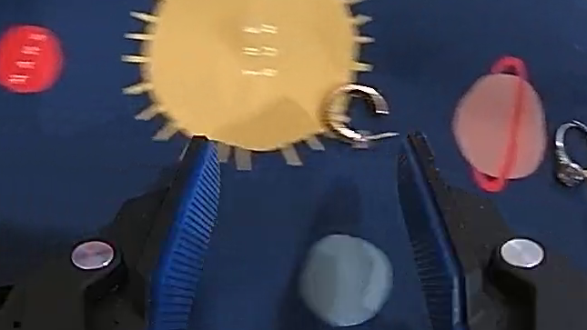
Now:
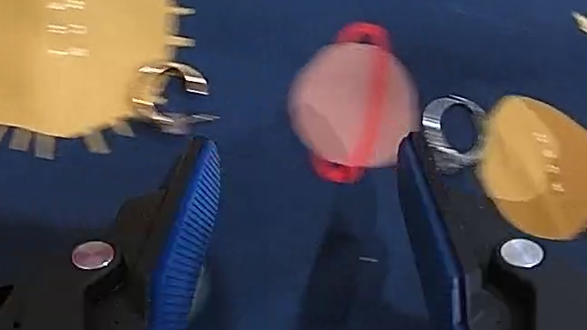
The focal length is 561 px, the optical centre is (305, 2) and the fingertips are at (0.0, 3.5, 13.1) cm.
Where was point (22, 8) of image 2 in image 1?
[217, 29]
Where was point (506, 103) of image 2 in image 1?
out of view
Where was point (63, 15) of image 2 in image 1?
[257, 38]
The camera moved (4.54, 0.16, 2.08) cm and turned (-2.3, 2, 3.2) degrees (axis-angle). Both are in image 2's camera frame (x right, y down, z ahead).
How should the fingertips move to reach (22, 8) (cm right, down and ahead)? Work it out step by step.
Match in image 1: (217, 29)
Lens distortion: too large to triangulate
Depth ≈ 13.7 cm
Right of the camera ≈ -7.6 cm
Down from the camera ≈ 0.2 cm
Offset = (right, down, depth) - fingertips = (-7.6, 0.2, 13.7) - (0.0, 3.5, 13.1) = (-7.6, -3.3, 0.6) cm
Between the fingers? no
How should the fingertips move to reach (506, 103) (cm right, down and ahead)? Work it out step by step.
Match in image 1: out of view, so can't triangulate
Depth ≈ 16.4 cm
Right of the camera ≈ 6.2 cm
Down from the camera ≈ 3.2 cm
Offset = (right, down, depth) - fingertips = (6.2, 3.2, 16.4) - (0.0, 3.5, 13.1) = (6.2, -0.3, 3.3) cm
Between the fingers? no
